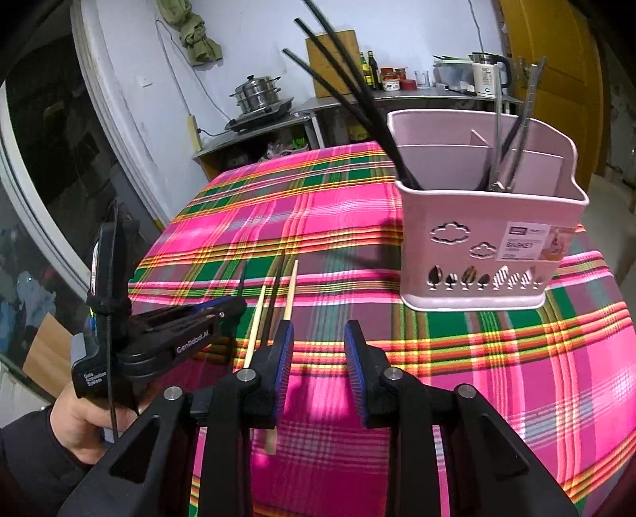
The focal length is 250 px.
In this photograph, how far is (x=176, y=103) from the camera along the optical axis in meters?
1.00

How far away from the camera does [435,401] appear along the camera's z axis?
0.220 feet

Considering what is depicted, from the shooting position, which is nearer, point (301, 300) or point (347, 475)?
point (347, 475)

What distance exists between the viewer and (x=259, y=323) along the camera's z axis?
229 millimetres

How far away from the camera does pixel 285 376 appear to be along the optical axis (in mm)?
92

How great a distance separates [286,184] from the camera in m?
0.43

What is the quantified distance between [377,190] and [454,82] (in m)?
1.26

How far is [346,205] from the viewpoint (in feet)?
1.07

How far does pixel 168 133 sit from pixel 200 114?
31.5 cm

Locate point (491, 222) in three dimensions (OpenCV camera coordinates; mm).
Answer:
(106, -28, 120)

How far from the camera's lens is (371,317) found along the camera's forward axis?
0.20m

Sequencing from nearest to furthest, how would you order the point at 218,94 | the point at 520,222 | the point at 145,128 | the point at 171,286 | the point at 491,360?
1. the point at 520,222
2. the point at 491,360
3. the point at 171,286
4. the point at 145,128
5. the point at 218,94

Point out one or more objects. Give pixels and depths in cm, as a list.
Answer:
- basket [485, 235]: 12.8 cm

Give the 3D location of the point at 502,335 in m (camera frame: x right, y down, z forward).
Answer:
(0.150, 0.055, 0.149)

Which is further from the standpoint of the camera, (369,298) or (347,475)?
(369,298)

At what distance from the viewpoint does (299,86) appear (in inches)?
50.00

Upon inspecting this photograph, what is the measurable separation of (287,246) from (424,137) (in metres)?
0.20

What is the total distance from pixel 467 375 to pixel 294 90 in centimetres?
170.8
